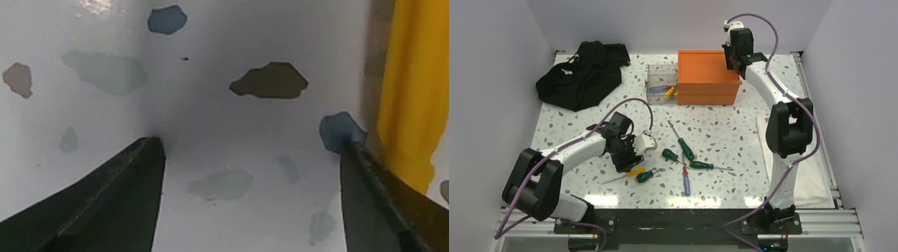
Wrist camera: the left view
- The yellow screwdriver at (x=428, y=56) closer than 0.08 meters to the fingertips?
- yes
